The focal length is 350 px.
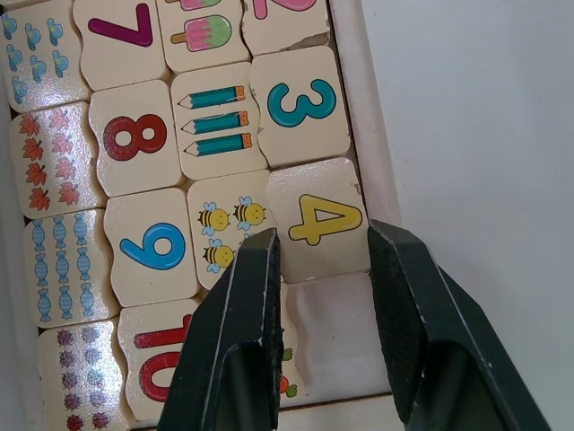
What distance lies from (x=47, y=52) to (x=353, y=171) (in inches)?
4.32

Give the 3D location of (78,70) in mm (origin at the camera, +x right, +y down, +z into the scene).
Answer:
(-70, -48, 116)

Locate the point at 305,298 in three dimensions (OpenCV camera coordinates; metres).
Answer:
(0.006, 0.026, 0.110)

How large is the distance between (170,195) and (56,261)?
45 mm

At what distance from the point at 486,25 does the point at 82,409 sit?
0.180 m

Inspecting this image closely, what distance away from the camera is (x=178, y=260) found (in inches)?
4.40

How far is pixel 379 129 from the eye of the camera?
4.36 inches

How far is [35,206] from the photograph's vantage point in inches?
4.59

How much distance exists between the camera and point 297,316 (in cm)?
11.1

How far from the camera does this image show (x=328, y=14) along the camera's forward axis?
4.41 inches

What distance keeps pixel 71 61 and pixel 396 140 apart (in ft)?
0.364

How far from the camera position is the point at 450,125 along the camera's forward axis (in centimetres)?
11.0

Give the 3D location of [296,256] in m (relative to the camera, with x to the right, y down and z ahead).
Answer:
(0.003, 0.012, 0.104)

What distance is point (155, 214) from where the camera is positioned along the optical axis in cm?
11.3

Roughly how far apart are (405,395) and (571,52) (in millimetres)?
115

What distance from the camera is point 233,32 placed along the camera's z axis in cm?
11.2

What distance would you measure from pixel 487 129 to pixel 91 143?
0.421 feet

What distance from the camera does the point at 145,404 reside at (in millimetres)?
112
